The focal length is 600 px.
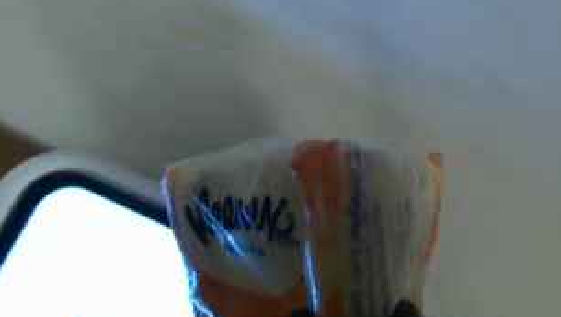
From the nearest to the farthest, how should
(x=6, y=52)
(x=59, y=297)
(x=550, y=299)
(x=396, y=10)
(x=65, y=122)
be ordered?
(x=59, y=297) → (x=396, y=10) → (x=6, y=52) → (x=65, y=122) → (x=550, y=299)

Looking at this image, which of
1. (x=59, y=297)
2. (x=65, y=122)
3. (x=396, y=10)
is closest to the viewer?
(x=59, y=297)

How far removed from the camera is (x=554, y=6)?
20.7 cm

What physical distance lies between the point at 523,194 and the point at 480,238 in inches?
1.44

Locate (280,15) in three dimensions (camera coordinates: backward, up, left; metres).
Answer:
(-0.234, 0.056, -0.001)

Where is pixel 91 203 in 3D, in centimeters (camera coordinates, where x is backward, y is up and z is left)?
(-20.5, -1.5, 6.2)

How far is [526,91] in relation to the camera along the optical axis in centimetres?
23.3

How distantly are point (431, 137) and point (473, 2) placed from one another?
6.6cm

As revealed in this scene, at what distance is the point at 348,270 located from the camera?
87 millimetres

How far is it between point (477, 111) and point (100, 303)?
0.161 meters

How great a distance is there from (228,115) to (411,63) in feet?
0.280

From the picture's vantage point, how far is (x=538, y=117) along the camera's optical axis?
0.786ft

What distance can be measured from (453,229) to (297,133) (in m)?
0.095

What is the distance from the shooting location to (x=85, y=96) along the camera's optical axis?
11.10 inches

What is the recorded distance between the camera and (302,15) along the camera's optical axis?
9.12 inches

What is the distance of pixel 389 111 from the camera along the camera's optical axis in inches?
9.97

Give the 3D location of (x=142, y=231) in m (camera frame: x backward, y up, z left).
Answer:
(-0.210, -0.024, 0.046)

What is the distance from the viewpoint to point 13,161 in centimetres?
29.6

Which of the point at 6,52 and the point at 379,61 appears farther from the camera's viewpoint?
the point at 6,52

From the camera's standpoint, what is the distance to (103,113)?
0.287 meters

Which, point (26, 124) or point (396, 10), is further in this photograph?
point (26, 124)

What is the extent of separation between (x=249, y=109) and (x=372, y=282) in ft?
0.612

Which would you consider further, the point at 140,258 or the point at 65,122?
the point at 65,122
